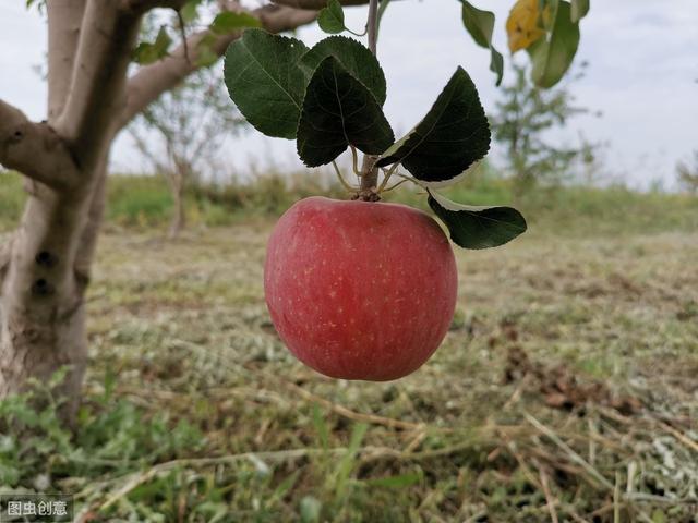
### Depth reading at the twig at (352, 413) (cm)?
roughly 118.3 centimetres

